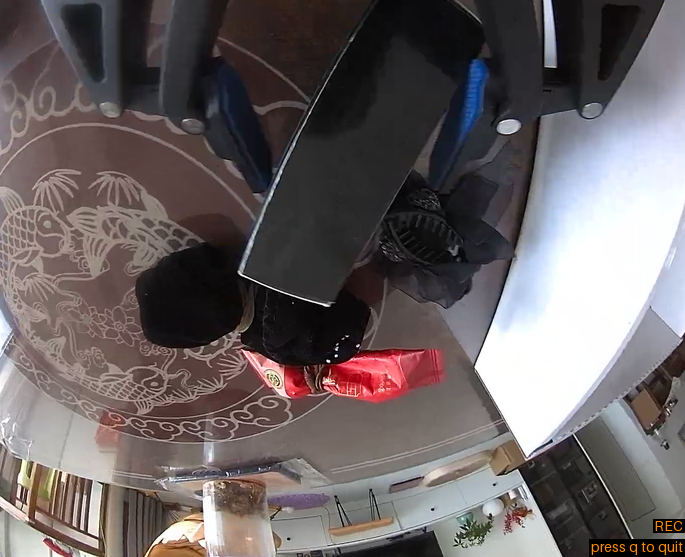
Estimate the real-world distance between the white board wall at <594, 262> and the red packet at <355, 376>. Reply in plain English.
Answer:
The real-world distance between the white board wall at <594, 262> and the red packet at <355, 376> is approximately 14.2 centimeters.
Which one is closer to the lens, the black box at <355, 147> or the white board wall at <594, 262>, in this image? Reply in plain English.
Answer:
Between the black box at <355, 147> and the white board wall at <594, 262>, the one more in the foreground is the black box.
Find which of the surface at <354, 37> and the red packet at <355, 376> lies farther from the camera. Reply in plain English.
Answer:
In this photo, of the surface at <354, 37> and the red packet at <355, 376>, the more distant one is the red packet at <355, 376>.
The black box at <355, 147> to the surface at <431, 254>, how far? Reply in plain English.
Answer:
In the real scene, the black box at <355, 147> and the surface at <431, 254> are separated by 8.1 centimeters, point to point.
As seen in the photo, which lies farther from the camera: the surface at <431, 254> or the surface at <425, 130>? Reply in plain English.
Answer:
Depth comparison of the surface at <431, 254> and the surface at <425, 130>: the farther is the surface at <431, 254>.
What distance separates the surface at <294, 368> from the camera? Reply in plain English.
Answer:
The distance between the camera and the surface at <294, 368> comes out to 17.5 centimeters.
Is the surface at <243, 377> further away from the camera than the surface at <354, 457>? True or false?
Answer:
False
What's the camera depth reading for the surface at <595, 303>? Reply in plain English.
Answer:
The range from the camera to the surface at <595, 303> is 11.8 centimeters.
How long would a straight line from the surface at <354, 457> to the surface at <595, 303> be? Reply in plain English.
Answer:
As the crow flies, the surface at <354, 457> to the surface at <595, 303> is 30.8 centimeters.
